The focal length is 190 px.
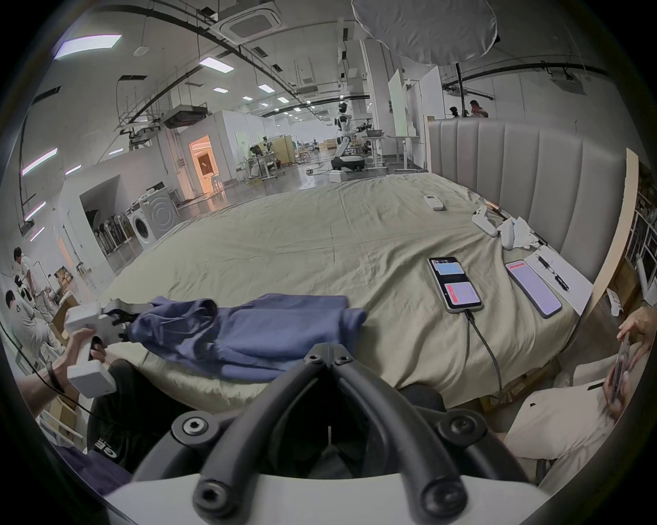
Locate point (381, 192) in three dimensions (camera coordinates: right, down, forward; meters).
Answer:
(0.239, -0.318, 0.830)

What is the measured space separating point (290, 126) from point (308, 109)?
951 millimetres

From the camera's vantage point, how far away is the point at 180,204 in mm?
5982

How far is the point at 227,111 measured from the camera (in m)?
5.285

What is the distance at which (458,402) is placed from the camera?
0.207 meters

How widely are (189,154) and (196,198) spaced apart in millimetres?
1973

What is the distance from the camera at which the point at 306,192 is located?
1.039m

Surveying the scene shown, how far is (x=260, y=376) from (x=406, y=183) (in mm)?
1010

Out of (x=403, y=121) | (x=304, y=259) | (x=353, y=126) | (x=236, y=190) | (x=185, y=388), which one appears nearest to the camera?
(x=185, y=388)

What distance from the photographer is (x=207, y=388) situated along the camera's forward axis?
22.9 centimetres

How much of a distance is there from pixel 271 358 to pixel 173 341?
20.5 cm

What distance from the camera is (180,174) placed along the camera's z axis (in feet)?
18.992

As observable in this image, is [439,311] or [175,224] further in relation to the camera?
[175,224]

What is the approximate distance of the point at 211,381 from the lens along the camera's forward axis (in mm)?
238

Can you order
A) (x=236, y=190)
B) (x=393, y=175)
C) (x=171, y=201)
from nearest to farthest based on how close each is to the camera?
(x=393, y=175), (x=171, y=201), (x=236, y=190)

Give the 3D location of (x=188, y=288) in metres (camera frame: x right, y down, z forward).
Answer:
(-0.397, 0.075, 0.455)

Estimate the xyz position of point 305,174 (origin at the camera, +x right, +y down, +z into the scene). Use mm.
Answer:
(-611, -2322, 4759)

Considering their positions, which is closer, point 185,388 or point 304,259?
point 185,388

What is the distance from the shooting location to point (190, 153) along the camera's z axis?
5749 mm

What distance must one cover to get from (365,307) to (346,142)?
4.119 metres

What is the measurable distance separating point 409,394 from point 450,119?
1150 mm

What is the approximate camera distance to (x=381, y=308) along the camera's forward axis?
318mm

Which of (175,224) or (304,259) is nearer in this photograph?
(304,259)
